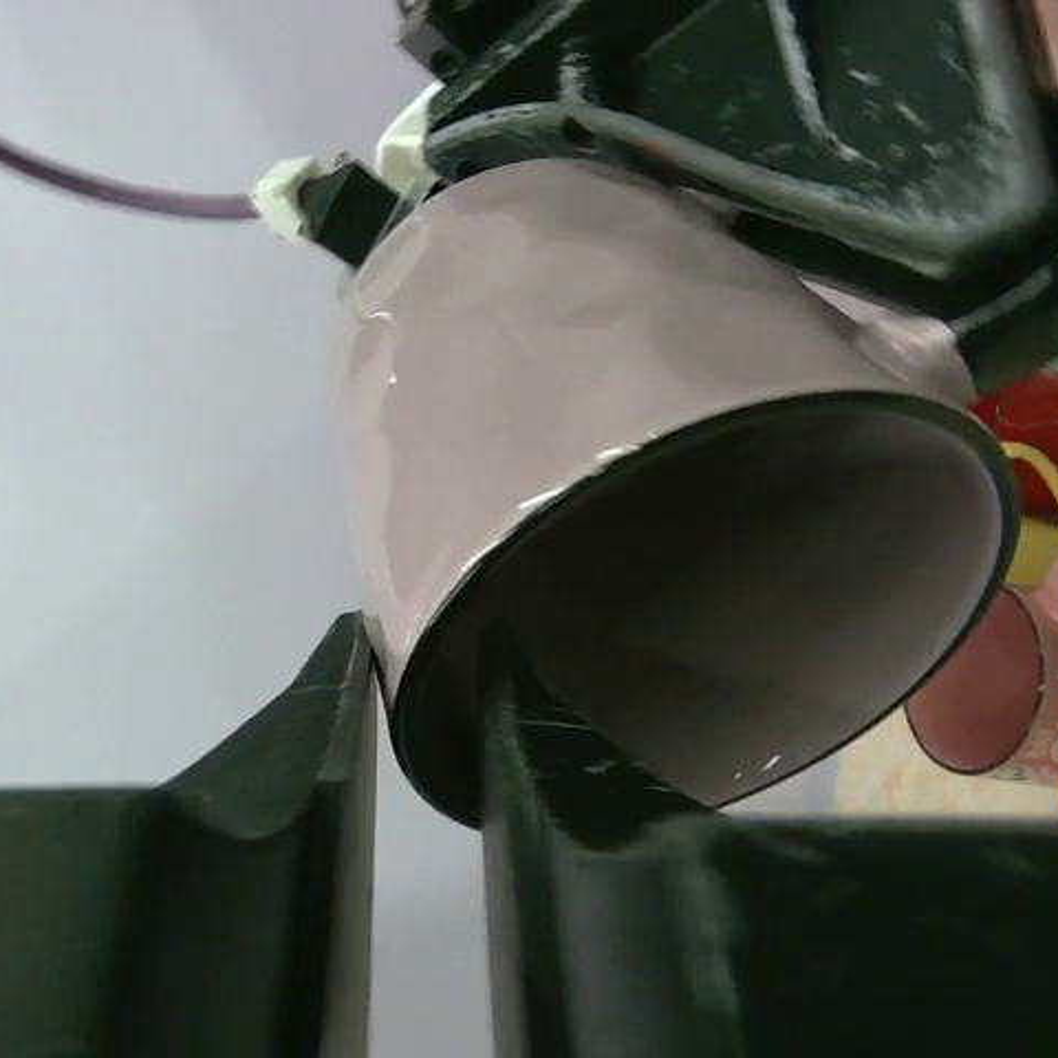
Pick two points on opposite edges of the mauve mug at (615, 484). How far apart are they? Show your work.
Real size ≈ 8.8 cm
Edge pixels: (351, 512), (996, 444)
Apparent size = √((996 − 351)² + (512 − 444)²) = 649 px
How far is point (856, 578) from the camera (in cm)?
14.7
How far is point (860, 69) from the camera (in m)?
0.123
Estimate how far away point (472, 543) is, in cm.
10.4
